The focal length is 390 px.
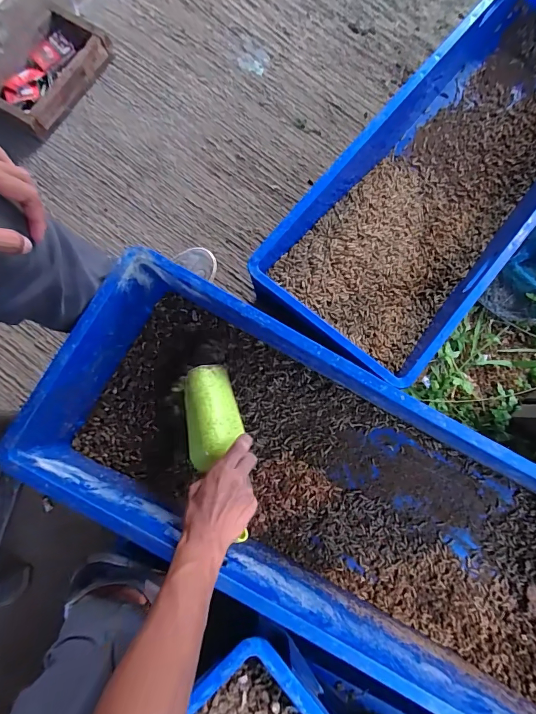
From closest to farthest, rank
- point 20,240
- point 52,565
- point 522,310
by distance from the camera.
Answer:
point 20,240 < point 522,310 < point 52,565

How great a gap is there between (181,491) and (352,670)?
1.348ft

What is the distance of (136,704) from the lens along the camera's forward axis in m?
0.303

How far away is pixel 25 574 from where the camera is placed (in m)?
0.783

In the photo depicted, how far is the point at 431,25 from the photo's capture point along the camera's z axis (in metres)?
0.938

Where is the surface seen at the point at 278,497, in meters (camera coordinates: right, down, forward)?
(0.022, 0.238, 0.647)

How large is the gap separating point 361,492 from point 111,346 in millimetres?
470

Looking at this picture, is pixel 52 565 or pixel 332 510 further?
pixel 52 565

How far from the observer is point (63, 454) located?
603mm

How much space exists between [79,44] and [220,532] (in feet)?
3.585

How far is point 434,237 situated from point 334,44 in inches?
21.63

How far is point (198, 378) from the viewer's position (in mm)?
538

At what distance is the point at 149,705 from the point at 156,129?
1.010 m

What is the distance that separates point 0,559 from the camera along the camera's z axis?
75.1 centimetres

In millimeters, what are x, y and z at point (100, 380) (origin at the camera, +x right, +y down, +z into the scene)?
(-251, 37, 623)

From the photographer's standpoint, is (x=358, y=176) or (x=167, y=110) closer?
(x=358, y=176)

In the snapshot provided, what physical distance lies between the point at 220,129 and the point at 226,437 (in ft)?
2.438

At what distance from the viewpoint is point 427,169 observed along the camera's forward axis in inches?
33.25

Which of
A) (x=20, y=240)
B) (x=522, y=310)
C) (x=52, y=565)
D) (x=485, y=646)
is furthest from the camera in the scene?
(x=52, y=565)

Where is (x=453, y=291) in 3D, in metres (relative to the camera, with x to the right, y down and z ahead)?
(0.379, -0.131, 0.749)

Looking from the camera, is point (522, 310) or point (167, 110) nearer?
point (522, 310)

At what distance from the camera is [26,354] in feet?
2.851

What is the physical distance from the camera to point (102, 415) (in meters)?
0.644
